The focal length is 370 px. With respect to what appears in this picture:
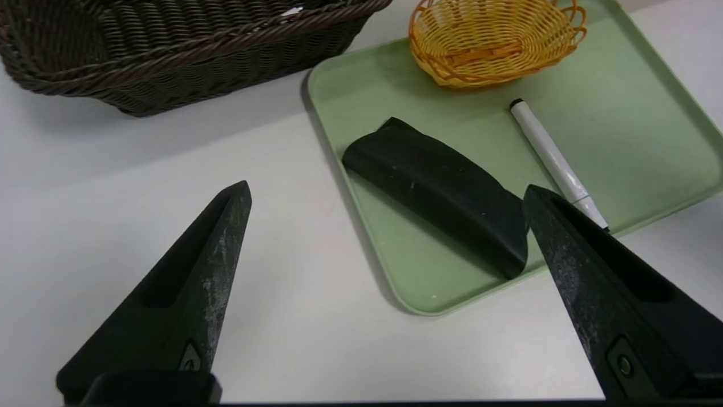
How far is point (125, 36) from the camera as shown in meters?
0.37

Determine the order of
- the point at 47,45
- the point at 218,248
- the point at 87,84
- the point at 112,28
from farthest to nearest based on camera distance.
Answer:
the point at 112,28 → the point at 47,45 → the point at 87,84 → the point at 218,248

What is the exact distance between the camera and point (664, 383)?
0.07 metres

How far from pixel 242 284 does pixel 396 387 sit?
0.490 ft

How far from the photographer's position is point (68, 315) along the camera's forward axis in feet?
0.95

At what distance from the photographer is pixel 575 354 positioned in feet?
0.99

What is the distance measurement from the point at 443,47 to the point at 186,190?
0.948ft

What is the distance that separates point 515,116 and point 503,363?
9.20 inches

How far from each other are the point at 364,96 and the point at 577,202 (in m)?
0.23

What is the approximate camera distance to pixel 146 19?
14.82 inches

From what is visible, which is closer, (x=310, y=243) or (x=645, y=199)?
(x=310, y=243)

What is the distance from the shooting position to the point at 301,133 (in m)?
0.36

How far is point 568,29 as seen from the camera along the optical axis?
1.212ft

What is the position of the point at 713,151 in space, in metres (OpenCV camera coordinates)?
(0.363, -0.054, 0.379)

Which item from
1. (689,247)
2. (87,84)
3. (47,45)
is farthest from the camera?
(689,247)

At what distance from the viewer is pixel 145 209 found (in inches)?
12.66

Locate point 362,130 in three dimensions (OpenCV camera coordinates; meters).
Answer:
(0.001, -0.071, 0.360)

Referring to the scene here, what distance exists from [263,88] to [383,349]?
271 millimetres

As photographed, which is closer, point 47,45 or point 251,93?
point 47,45

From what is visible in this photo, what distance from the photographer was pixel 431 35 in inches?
14.74

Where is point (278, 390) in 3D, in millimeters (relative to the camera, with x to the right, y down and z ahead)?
(-64, 144, 281)

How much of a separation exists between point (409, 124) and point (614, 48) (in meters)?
0.27
